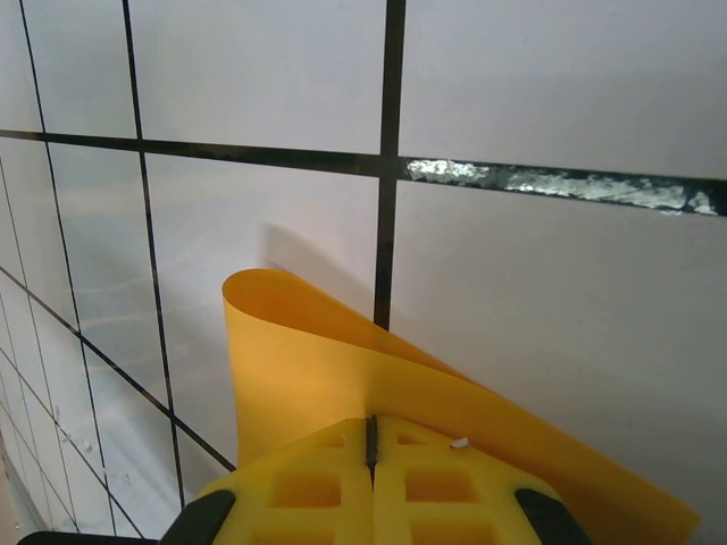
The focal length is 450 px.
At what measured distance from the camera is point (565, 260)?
0.203ft

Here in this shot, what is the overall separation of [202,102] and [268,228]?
38mm

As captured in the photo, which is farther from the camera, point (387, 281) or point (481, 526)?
point (387, 281)

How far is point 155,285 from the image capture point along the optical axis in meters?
0.156

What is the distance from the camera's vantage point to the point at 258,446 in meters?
0.129

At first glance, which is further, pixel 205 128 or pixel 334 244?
pixel 205 128

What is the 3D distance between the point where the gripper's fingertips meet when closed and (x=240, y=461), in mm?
65

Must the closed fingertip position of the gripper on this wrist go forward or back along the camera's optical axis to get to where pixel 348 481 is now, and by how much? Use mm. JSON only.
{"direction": "back", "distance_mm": 27}

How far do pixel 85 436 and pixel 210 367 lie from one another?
19.3 centimetres

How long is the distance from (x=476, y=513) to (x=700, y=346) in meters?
0.034

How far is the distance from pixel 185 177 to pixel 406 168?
76mm

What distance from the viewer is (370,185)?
82 mm

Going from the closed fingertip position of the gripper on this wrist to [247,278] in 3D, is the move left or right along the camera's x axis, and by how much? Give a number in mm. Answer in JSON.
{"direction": "left", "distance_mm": 30}

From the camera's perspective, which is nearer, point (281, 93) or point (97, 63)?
point (281, 93)

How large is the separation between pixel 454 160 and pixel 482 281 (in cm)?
1.9

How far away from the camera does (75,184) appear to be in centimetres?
18.9

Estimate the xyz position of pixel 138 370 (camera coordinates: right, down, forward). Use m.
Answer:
(-0.093, 0.039, 0.185)

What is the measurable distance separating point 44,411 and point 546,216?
16.15 inches

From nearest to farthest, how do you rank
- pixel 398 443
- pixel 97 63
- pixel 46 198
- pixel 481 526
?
pixel 481 526
pixel 398 443
pixel 97 63
pixel 46 198

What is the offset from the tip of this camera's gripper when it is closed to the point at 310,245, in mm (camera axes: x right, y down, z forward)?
(-13, -41, 3)

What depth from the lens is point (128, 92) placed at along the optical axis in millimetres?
139

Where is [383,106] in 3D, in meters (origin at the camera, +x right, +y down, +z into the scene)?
(0.003, -0.029, 0.077)

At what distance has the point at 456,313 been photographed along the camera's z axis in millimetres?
76

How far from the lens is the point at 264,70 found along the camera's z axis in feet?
0.311

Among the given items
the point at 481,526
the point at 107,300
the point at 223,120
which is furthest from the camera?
the point at 107,300

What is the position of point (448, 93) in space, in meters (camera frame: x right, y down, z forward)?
(0.013, -0.028, 0.068)

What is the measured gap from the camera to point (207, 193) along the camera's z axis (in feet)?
0.394
